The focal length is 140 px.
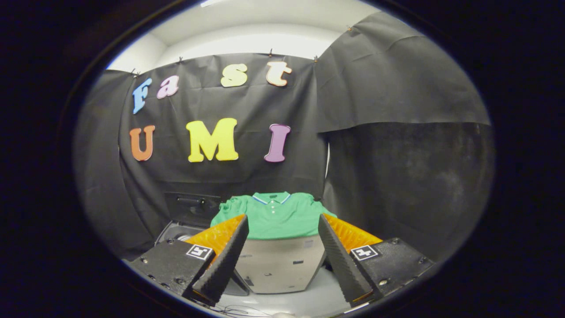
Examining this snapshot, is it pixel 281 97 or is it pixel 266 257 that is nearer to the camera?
pixel 266 257

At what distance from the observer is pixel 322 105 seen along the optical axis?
2.863 feet

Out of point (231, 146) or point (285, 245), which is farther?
point (231, 146)

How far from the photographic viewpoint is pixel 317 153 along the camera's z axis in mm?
961

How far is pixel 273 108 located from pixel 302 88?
0.980 ft

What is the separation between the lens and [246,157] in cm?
91.7

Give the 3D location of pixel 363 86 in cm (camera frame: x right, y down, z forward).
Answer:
(32.8, -36.5, 45.7)

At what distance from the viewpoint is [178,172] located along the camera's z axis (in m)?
0.80

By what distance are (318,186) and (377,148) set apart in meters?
0.55

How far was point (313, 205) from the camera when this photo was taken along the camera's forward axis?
1.753ft

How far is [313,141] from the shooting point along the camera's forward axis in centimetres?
96.3

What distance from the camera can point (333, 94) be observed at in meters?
0.72

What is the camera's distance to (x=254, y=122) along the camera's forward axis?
35.21 inches

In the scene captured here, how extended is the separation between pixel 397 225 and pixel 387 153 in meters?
0.38

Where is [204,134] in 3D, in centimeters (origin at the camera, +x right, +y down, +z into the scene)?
(-54.4, -20.3, 81.0)

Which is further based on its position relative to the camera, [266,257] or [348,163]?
[348,163]

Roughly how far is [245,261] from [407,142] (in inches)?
30.05

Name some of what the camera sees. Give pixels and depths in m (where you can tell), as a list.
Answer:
- green polo shirt (276, 216): 0.457 m
- pale box (278, 265): 0.387 m
- washing machine (177, 232)
- white floor (318, 300)
